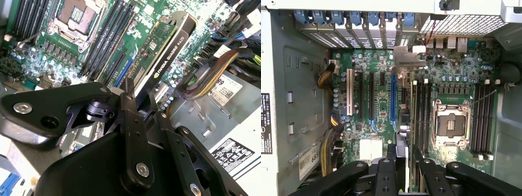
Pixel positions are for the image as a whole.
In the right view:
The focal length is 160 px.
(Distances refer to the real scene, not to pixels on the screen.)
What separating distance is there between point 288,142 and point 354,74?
157mm

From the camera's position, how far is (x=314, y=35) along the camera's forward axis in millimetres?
214

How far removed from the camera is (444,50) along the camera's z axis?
29.7 cm

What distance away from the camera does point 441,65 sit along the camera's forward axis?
1.000ft

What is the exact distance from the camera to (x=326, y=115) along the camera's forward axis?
0.963 ft

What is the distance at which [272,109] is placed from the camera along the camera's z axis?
0.166m

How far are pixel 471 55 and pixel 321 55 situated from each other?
0.272 metres

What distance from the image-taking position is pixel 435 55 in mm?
301

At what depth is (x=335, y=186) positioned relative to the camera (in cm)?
8.6

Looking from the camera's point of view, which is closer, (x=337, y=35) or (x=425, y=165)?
(x=425, y=165)

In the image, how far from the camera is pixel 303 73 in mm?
217

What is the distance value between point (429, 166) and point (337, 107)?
0.786 ft

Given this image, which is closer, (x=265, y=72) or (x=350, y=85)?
(x=265, y=72)

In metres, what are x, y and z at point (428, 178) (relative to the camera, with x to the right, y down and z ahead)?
(0.020, 0.044, 0.089)

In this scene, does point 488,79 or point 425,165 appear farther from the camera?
point 488,79

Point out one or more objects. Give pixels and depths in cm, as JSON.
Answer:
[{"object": "board", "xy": [383, 106], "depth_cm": 31.1}]

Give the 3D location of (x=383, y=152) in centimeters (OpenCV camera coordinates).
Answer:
(-1.6, 10.5, 32.2)

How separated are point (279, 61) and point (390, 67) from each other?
18.0 centimetres
